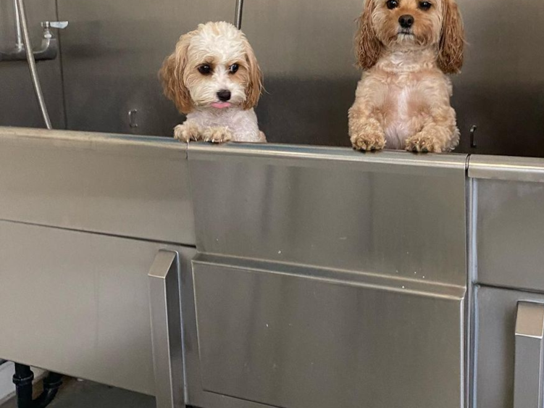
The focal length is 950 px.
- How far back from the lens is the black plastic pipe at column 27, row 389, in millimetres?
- Approximately 2273 millimetres.
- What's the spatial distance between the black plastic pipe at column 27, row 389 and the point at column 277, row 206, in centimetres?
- Approximately 107.1 centimetres.
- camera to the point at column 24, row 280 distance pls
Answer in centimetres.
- Approximately 179.2 centimetres.
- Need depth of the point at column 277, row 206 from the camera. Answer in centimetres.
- Approximately 157.0 centimetres.
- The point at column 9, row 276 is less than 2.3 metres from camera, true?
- Yes.
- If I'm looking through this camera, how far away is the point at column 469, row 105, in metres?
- Approximately 2.095 metres.
